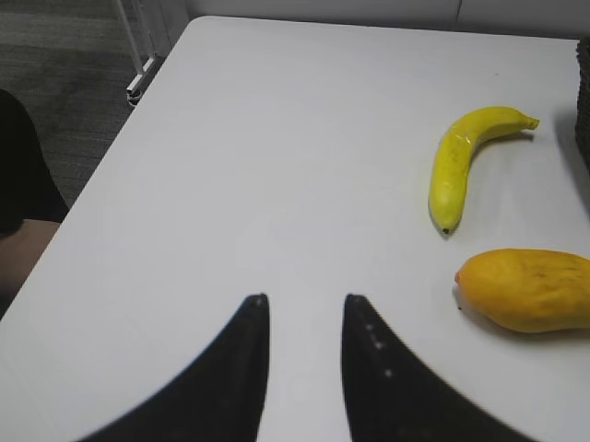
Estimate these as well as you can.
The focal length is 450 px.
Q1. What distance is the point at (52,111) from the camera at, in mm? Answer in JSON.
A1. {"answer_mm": 1708}

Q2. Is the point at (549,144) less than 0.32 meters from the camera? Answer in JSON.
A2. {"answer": false}

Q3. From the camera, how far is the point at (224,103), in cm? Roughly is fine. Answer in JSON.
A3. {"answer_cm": 51}

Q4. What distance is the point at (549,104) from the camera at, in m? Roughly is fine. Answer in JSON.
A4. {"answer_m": 0.48}

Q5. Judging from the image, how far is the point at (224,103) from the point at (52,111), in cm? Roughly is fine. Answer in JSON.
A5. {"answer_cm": 148}

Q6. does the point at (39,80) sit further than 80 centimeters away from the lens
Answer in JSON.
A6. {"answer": true}

